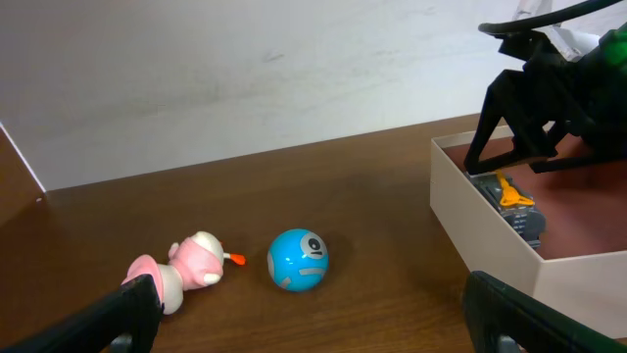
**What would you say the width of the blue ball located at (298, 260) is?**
Approx. 2.2 in.

